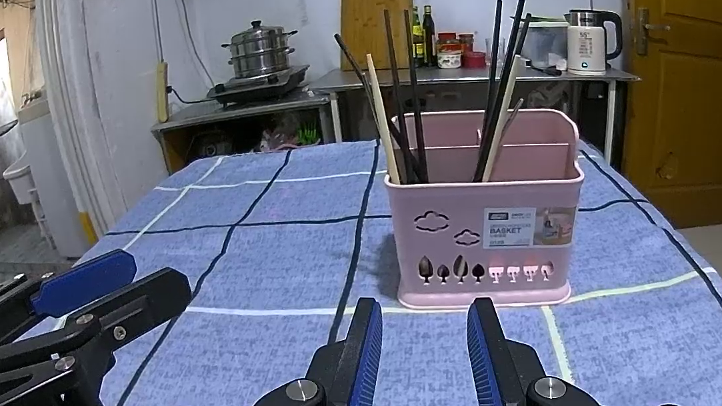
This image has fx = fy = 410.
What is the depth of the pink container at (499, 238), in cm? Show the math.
Physical size ~ 13.6 cm
Opposite edges: (391, 212), (577, 204)
Size in pixels = sqrt((577 - 391)**2 + (212 - 204)**2) = 186 px
Distance = focal length * physical size / size in pixels = 410 * 13.6 / 186 = 30.0 cm
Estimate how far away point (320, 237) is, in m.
0.446
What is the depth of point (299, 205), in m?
0.524
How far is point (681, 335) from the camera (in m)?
0.261
